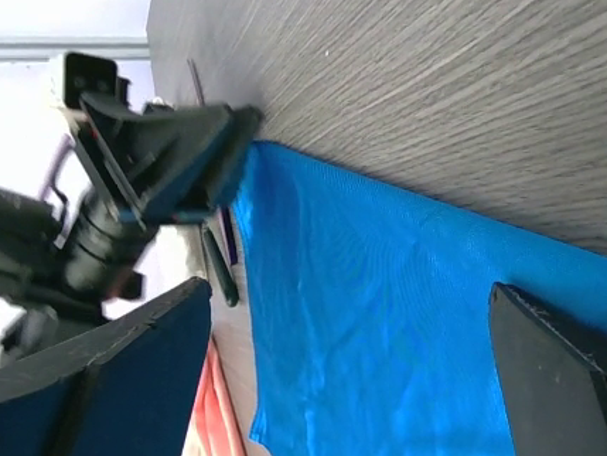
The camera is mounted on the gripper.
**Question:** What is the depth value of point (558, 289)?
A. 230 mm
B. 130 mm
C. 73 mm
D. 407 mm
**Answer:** B.

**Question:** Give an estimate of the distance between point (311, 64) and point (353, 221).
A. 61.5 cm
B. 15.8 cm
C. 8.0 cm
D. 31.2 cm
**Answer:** C.

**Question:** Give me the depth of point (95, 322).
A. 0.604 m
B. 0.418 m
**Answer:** B.

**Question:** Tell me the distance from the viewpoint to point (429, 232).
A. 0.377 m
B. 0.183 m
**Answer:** B.

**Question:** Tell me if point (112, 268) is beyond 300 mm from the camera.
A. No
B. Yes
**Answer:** B.

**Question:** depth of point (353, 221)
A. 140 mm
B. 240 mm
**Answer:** B.

